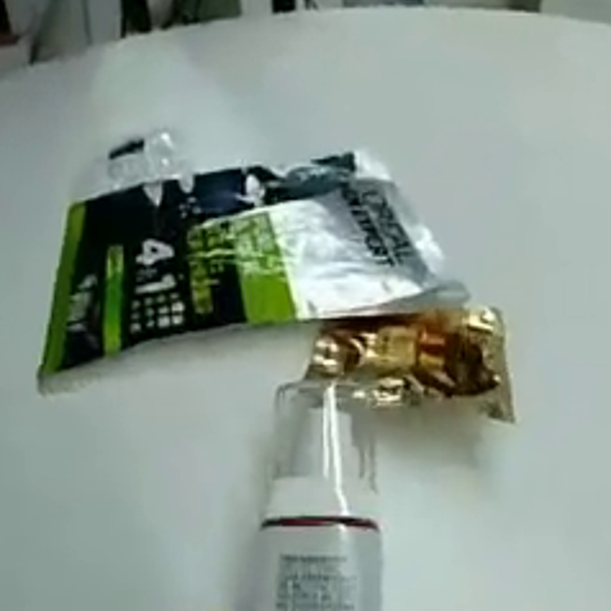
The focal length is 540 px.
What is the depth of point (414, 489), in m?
0.156
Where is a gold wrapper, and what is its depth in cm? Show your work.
Pixel: (440, 352)
Endpoints: (311, 363), (507, 363)
Size in the image = 507 − 311 = 196 px
Physical size ≈ 6.5 cm
Distance from the camera = focal length × physical size / size in the image = 540 × 6.5 / 196 = 17.9 cm
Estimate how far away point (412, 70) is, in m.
0.367
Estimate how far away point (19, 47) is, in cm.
131.5
